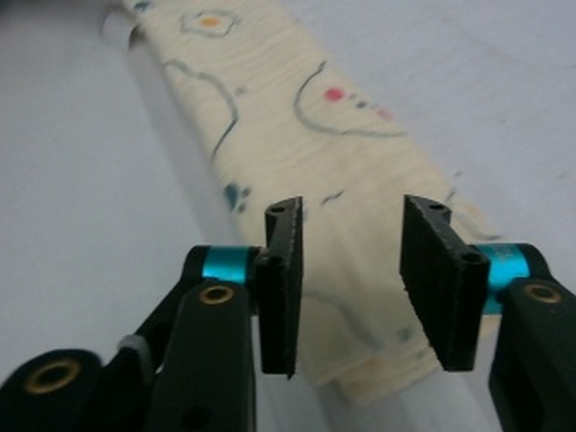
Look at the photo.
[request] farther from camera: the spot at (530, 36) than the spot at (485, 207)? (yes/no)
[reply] Yes
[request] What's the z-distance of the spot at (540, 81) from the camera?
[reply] 6.7 in
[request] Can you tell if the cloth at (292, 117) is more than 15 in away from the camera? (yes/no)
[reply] No
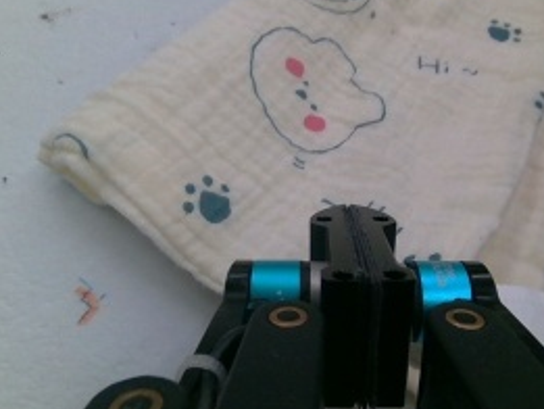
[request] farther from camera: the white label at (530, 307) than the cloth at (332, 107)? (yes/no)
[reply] No
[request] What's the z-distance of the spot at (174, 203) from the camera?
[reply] 5.4 in
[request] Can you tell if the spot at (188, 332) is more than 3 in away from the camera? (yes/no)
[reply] Yes
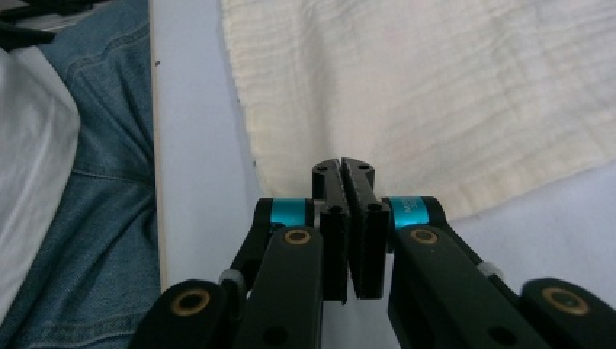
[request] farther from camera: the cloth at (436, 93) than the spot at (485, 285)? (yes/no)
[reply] Yes
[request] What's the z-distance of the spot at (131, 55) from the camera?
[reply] 11.1 in
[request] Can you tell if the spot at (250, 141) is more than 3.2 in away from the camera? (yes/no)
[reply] Yes
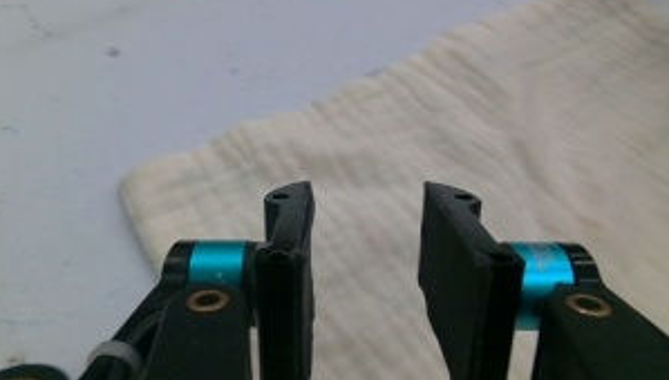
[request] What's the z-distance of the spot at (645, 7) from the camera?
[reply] 11.3 in
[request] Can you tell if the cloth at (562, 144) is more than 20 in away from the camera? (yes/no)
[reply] No
